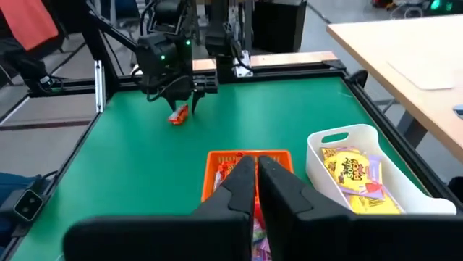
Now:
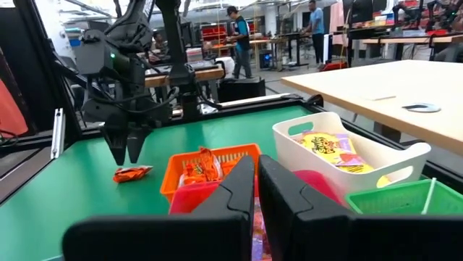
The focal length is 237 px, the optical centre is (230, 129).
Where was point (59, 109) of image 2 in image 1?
[98, 61]
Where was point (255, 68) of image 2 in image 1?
out of view
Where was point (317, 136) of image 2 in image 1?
[349, 158]
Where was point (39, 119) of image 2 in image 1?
[66, 19]
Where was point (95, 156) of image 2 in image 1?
[135, 115]
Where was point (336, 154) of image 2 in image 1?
[362, 182]
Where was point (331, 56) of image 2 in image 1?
out of view
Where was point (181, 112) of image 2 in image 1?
[215, 68]
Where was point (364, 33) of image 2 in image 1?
out of view
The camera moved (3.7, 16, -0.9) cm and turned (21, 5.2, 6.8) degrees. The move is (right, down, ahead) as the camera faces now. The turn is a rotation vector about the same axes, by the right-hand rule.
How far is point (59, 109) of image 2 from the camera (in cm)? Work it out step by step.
Same point in image 1: (98, 61)
Lens distortion: small
Without the rotation = (98, 61) rotated by (-21, -5.2, -6.8) degrees = (70, 166)
Disparity in y = 166 - 109 = 57 px
Pixels from centre = 166 - 129 = 37 px
Depth = (focal length · move down - pixels from centre · move ahead) / disparity = (237 · 16 - 37 · (-0.9)) / 57 = (3792 - (-33.3)) / 57 = 3825.3 / 57 = 67.1 cm
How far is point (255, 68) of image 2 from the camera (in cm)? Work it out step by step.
Same point in image 1: out of view, so can't triangulate
Depth ≈ 489.2 cm
